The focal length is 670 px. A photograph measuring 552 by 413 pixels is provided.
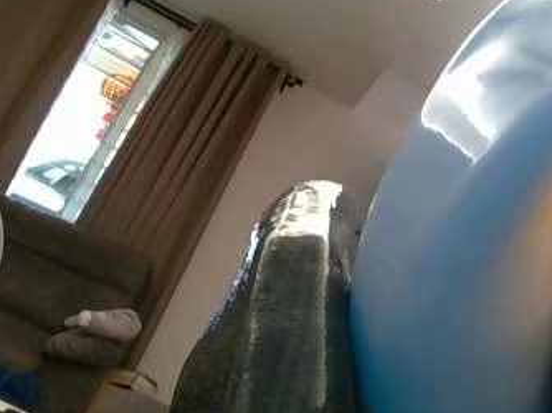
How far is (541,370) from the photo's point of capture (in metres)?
0.06

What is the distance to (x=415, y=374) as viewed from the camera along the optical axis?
60 mm

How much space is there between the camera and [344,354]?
6.3 cm

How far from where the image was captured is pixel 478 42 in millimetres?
71

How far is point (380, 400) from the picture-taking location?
0.06 meters
